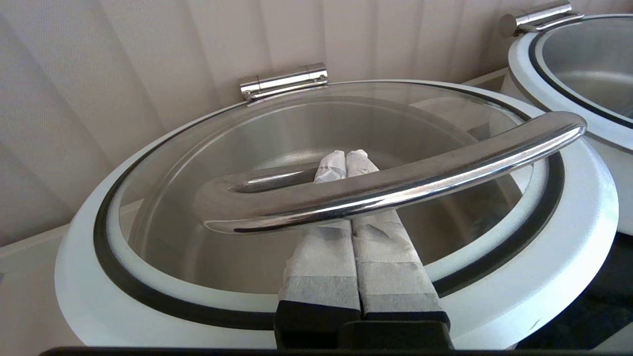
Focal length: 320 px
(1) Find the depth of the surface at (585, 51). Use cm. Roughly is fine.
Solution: 54 centimeters
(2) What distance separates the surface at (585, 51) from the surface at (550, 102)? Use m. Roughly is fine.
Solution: 0.32 meters
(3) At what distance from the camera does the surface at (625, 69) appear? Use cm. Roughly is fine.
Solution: 52 centimeters
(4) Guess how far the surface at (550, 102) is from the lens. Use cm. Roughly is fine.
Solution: 34 centimeters
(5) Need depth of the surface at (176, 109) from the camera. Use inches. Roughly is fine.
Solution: 16 inches
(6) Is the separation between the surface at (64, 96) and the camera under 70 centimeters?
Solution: Yes
